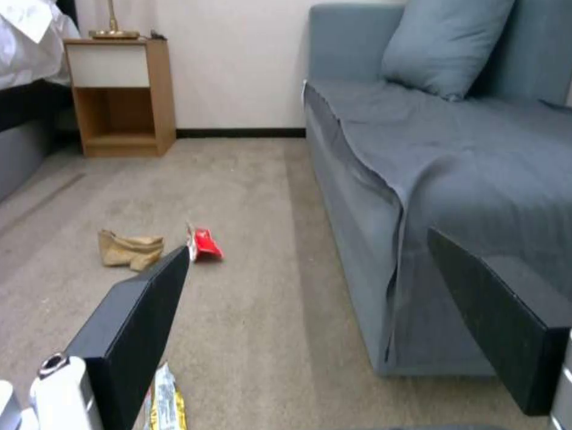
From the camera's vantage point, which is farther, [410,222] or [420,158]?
[420,158]

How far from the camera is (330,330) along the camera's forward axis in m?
0.656

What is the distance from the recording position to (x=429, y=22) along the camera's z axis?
46.29 inches

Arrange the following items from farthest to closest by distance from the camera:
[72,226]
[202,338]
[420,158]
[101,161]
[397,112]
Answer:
[101,161] > [72,226] > [397,112] > [202,338] > [420,158]

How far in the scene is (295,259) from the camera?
34.16 inches

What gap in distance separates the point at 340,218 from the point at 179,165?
3.347 ft

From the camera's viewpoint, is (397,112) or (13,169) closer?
(397,112)

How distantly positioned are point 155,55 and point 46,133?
25.08 inches

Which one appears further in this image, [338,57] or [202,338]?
[338,57]

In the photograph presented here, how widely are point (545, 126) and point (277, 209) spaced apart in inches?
30.90

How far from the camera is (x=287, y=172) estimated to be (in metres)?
1.421

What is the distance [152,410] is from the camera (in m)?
0.489

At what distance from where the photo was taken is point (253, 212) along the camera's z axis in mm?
1103

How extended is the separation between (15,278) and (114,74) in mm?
920

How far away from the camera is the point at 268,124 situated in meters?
1.883

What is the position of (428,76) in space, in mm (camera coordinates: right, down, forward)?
(535, -391, 1119)

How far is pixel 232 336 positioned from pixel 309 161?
1020 mm

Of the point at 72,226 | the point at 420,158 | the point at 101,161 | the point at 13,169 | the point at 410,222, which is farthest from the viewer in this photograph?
the point at 101,161

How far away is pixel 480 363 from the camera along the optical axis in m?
0.462

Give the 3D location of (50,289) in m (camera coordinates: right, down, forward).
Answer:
(-0.595, 0.140, 0.750)

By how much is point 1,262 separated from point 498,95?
1.651 metres

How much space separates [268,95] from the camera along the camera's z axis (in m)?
1.828

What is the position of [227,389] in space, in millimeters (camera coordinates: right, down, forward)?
(-107, 236, 541)
